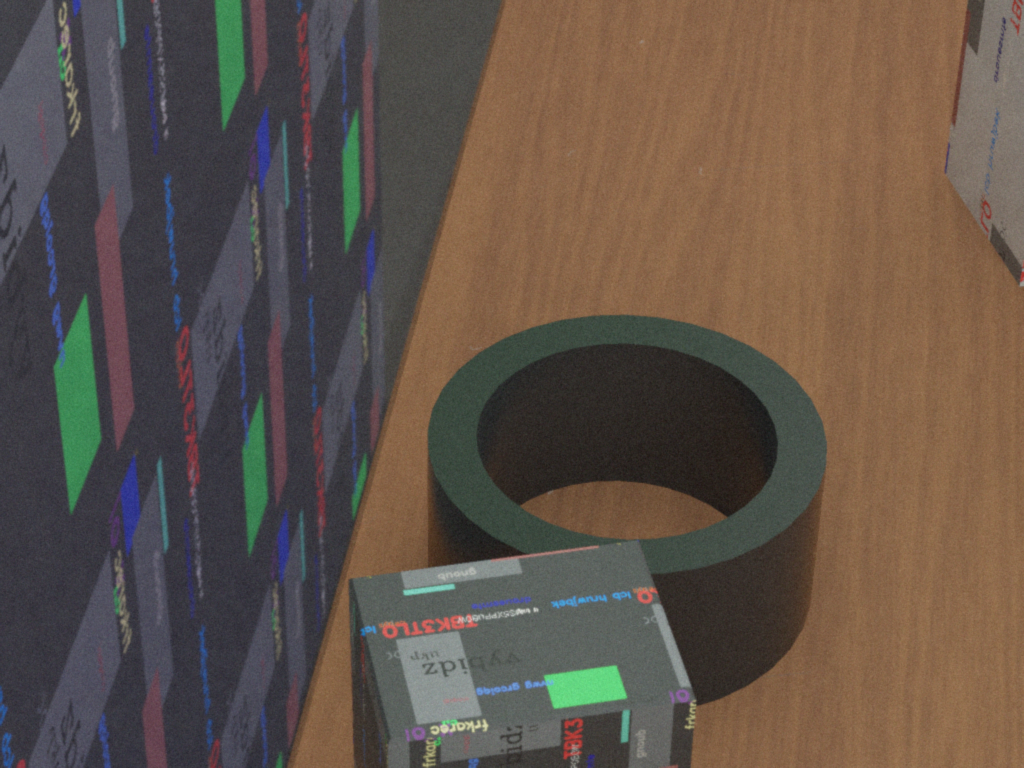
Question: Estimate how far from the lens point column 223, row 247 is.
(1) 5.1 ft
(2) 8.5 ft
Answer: 1

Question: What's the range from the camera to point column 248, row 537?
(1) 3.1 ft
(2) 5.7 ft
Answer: 2

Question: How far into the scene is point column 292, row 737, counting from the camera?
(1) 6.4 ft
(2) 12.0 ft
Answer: 1

